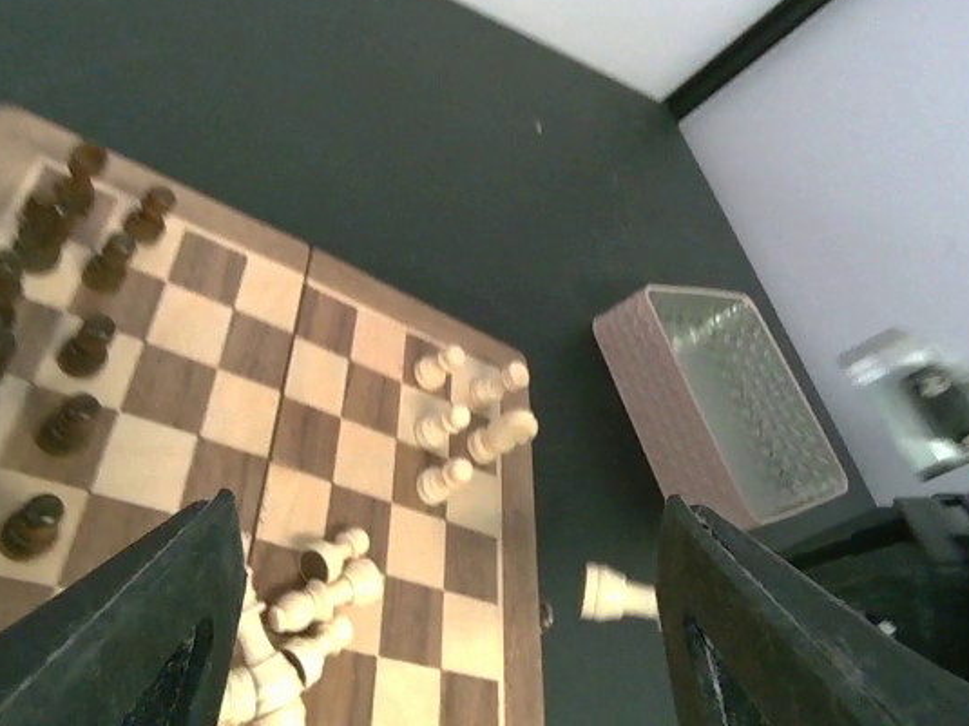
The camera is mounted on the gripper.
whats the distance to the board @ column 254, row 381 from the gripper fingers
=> 0.213 m
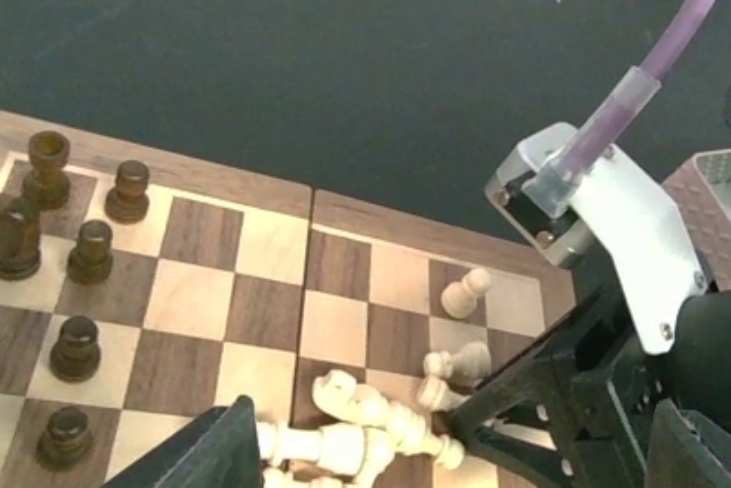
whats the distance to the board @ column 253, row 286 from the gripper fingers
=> 0.210 m
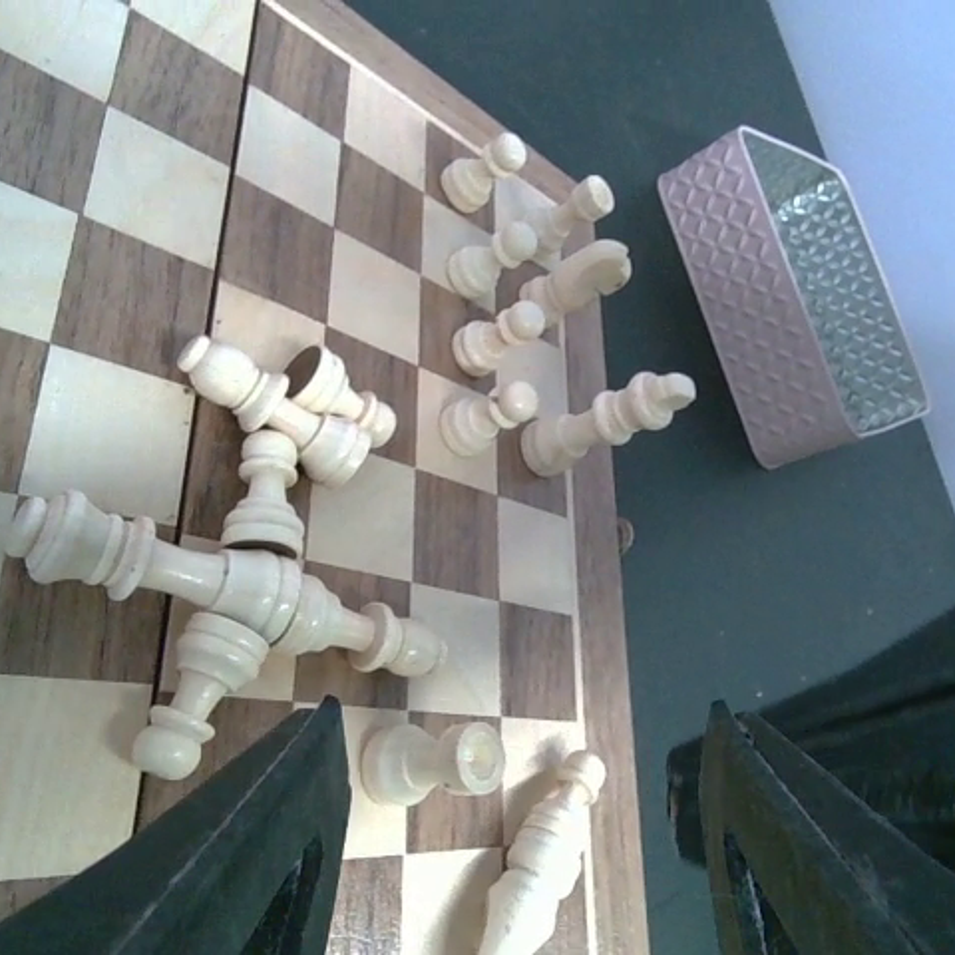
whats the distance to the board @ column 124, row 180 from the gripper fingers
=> 0.149 m
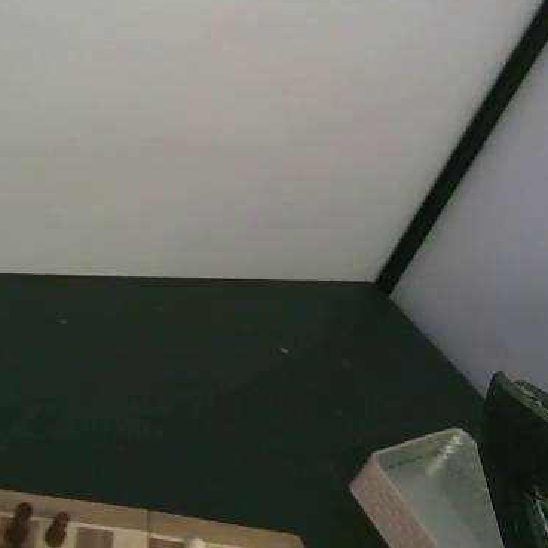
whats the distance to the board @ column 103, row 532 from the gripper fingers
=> 0.436 m
